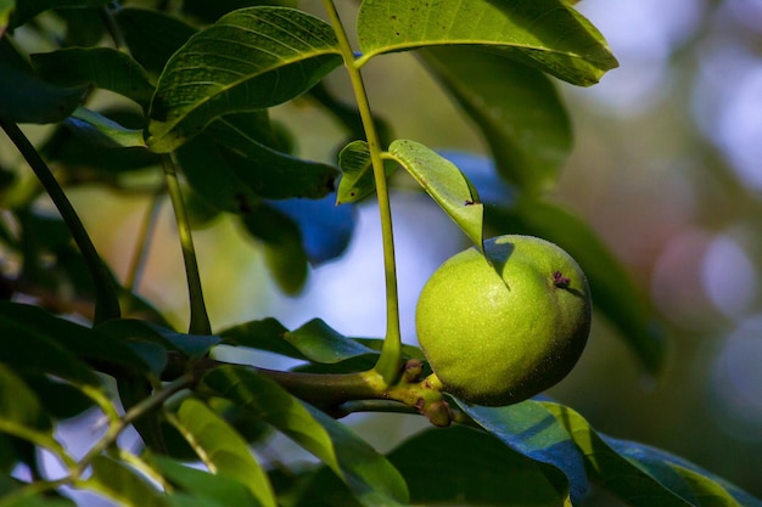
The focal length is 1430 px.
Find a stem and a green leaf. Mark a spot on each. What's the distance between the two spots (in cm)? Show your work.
Stem: pixel (188, 252), depth ≈ 42.4 cm
Green leaf: pixel (239, 71), depth ≈ 38.9 cm
Difference in the image plane ≈ 5.3 cm
Depth difference = 42.4 − 38.9 = 3.5 cm
Straight-line distance = √(difference in the image plane² + depth difference²) = √(5.3² + 3.5²) = 6.4 cm
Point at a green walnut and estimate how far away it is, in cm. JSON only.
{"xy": [504, 320], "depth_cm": 37.3}
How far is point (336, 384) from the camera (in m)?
0.389
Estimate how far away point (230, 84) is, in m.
0.390
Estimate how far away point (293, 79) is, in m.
0.401
